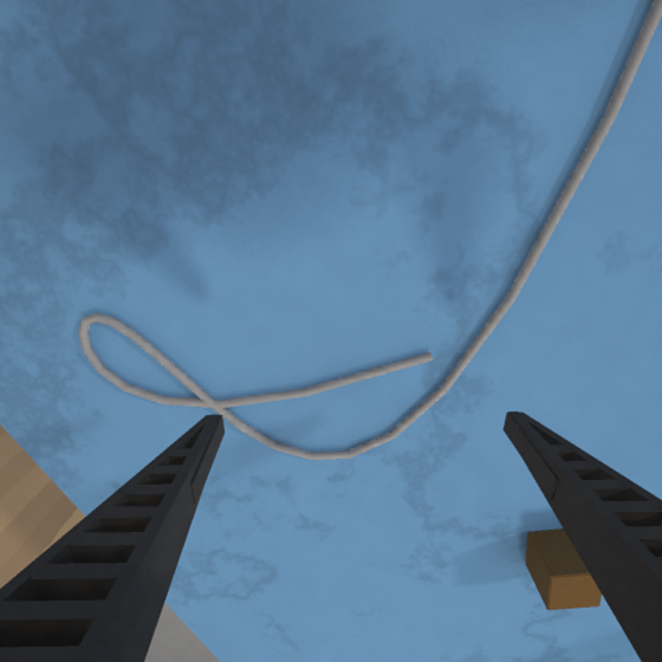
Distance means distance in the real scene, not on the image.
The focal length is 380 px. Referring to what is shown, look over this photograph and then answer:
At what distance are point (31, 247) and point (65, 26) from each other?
6.8 cm

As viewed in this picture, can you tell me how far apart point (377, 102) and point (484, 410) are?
0.385 ft

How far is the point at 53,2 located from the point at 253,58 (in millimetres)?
56

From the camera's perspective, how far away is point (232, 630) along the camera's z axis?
21.1cm

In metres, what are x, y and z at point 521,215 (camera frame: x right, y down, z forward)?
(0.062, -0.037, 0.123)

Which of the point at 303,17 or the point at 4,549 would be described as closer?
the point at 303,17

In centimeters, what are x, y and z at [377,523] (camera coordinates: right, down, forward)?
(2.2, 9.0, 17.7)

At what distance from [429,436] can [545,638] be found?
0.155 metres

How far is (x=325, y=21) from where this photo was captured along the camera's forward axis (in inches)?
4.12

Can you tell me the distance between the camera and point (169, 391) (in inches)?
5.98

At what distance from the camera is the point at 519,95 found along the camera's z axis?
11.0cm

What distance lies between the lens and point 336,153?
0.385ft

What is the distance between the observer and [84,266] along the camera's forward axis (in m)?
0.133

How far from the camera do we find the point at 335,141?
116 millimetres

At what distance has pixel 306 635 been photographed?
0.693 feet

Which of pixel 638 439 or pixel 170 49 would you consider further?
pixel 638 439

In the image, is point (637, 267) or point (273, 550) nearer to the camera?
point (637, 267)
